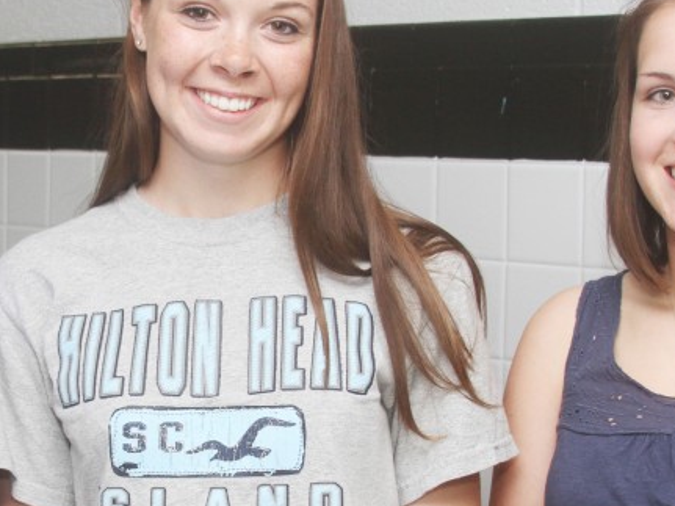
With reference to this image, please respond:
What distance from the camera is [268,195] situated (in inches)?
63.0

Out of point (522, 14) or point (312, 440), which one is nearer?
point (312, 440)

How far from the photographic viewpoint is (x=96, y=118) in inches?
106

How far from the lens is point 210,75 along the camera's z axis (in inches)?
59.4

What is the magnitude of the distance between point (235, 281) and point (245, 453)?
195mm

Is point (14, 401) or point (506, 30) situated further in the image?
point (506, 30)

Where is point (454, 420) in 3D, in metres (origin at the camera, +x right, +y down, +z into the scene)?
(0.12, 0.18, 1.50)

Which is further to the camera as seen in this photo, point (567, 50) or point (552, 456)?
point (567, 50)

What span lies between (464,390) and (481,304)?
0.50 ft

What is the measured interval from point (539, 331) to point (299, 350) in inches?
12.2

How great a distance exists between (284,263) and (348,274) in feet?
0.23

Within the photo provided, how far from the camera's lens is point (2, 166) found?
2906mm

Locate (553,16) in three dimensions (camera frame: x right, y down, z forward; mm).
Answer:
(307, -337, 2091)

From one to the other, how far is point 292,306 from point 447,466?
232 millimetres

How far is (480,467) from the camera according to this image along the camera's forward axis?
1501mm

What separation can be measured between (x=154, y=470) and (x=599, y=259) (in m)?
0.87

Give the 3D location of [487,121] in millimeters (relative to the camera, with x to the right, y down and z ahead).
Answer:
(223, -196, 2165)

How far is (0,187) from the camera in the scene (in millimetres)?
2911

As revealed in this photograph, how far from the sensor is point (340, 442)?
144cm

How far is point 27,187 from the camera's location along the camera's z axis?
113 inches

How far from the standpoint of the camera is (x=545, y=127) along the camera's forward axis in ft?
6.90
